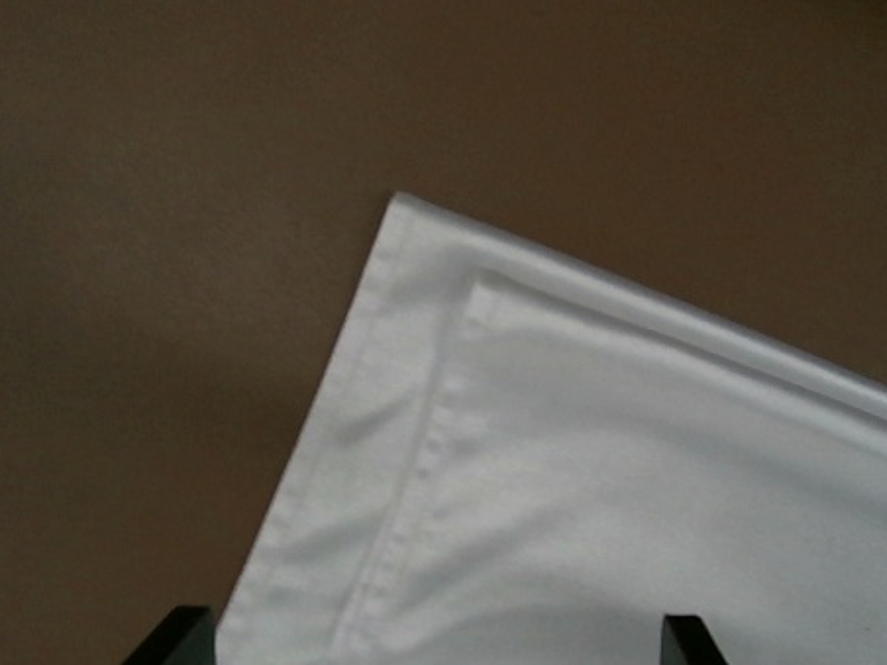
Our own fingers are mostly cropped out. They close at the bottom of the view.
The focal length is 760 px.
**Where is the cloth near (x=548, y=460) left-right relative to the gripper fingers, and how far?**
Something like 35 millimetres to the right.

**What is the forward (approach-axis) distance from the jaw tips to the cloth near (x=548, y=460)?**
The cloth near (x=548, y=460): 140 millimetres.

